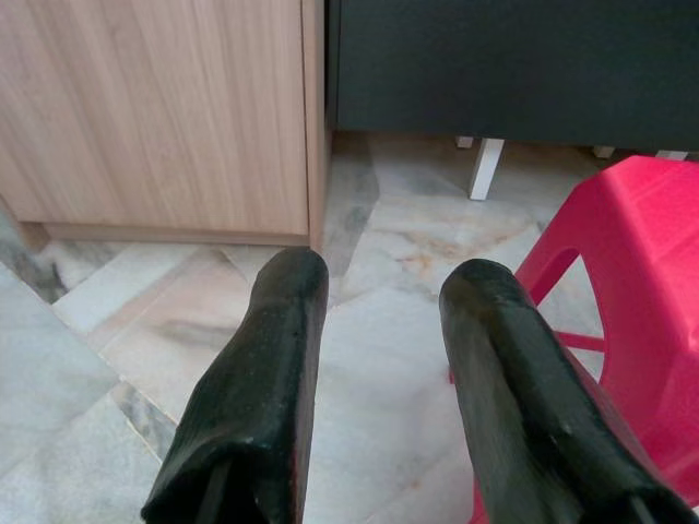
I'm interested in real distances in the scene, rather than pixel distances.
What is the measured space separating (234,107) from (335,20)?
23.0cm

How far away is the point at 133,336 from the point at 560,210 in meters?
0.692

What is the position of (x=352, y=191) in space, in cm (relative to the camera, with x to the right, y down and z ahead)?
(-0.2, -17.6, 109.3)

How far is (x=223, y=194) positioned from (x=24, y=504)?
1.697 ft

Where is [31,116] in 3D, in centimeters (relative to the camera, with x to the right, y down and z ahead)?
(-48.8, -22.4, 67.0)

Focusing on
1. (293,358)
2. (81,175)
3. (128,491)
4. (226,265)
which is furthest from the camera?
(226,265)

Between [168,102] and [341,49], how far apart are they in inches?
11.74

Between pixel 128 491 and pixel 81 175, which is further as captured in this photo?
pixel 81 175

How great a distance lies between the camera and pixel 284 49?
592 mm

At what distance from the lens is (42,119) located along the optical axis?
675 mm

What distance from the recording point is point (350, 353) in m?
0.767

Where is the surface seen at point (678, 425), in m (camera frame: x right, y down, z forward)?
(0.190, 0.094, 0.259)

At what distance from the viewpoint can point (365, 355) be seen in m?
0.764

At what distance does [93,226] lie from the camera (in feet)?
2.825

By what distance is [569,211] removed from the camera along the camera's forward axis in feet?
1.458

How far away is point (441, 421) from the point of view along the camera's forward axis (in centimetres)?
68.7

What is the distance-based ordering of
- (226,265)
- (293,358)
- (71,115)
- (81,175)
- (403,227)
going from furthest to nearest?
(403,227) > (226,265) > (81,175) > (71,115) > (293,358)

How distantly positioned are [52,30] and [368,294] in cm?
62.6

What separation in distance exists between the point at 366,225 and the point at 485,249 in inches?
10.49

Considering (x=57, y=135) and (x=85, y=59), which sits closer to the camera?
(x=85, y=59)

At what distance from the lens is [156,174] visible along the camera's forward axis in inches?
29.33

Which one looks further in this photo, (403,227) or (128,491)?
(403,227)

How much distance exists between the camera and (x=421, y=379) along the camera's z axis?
73.6 cm
